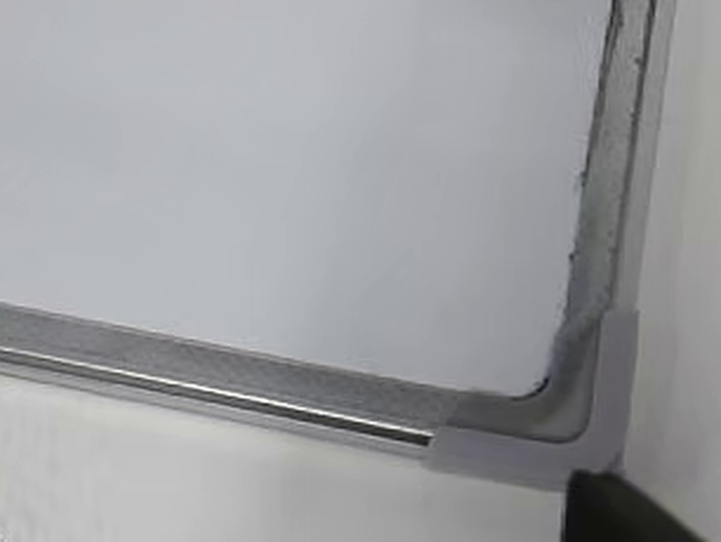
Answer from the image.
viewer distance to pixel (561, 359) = 12.1 inches
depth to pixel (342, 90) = 13.5 inches
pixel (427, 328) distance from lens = 12.4 inches
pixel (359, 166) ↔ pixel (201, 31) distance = 2.6 inches
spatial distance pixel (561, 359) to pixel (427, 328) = 1.4 inches
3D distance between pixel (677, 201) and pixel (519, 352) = 2.6 inches
